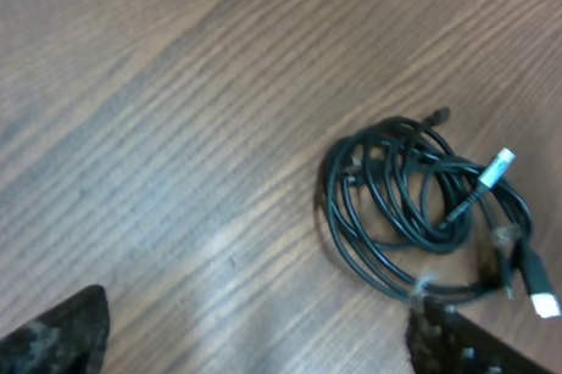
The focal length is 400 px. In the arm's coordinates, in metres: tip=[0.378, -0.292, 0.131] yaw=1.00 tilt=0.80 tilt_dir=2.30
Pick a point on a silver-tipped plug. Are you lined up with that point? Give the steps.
Silver-tipped plug: pixel (497, 168)
Going straight down, the gripper lands at: (197, 300)
Error right in the picture ~ 0.187 m
Error up in the picture ~ 0.084 m
Picture right, in the arm's axes = (cos(yaw), sin(yaw)) = (cos(1.00), sin(1.00)) = (0.540, 0.841)
Picture up, in the arm's axes = (-sin(yaw), cos(yaw)) = (-0.841, 0.540)
Move = error right * picture right + error up * picture up = 0.187 * (0.540, 0.841) + 0.084 * (-0.841, 0.540) = (0.030, 0.203) m
New position = tip + move = (0.378, -0.292) + (0.030, 0.203) = (0.408, -0.089) m
Distance to move = sqrt(0.030**2 + 0.203**2) = 0.205 m
Lined up (within 0.02 m)? 0.205 >= 0.02, so no
